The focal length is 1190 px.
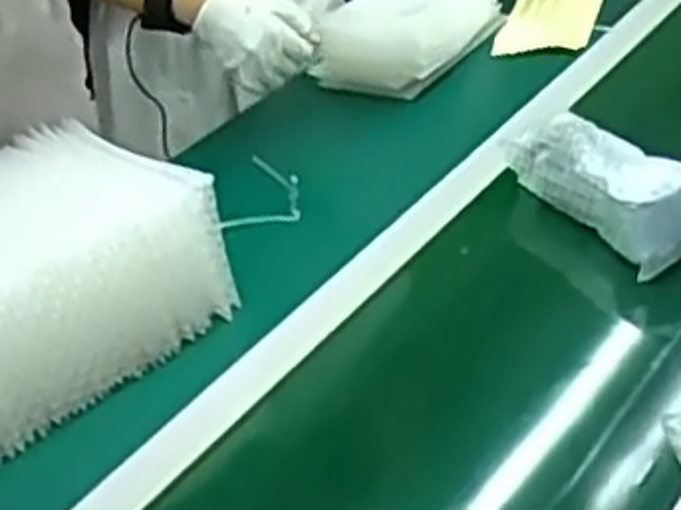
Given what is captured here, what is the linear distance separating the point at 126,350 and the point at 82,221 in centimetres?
10.2

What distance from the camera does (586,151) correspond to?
37.40 inches

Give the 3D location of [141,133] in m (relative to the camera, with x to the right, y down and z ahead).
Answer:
(-0.213, -0.131, 1.292)

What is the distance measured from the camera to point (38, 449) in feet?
2.894

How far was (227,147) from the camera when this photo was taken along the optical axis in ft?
3.762

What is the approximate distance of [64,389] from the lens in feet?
2.879

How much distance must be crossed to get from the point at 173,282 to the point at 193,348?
0.220 ft

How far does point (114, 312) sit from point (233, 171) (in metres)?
0.290

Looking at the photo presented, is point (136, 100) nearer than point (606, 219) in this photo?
No

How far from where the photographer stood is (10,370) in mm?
842

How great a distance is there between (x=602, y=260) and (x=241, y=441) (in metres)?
0.355

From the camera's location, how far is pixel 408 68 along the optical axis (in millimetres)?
1200

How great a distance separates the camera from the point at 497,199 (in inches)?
40.79

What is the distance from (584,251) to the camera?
1010mm

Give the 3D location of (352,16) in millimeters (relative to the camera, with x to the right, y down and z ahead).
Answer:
(12, -252, 1254)

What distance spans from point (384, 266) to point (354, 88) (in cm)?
27.6

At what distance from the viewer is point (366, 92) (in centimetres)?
125.2

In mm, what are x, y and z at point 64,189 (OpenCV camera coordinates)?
(-215, -52, 943)

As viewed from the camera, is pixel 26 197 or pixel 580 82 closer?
pixel 26 197

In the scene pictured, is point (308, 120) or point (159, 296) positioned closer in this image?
point (159, 296)

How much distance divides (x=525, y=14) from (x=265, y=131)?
421 millimetres
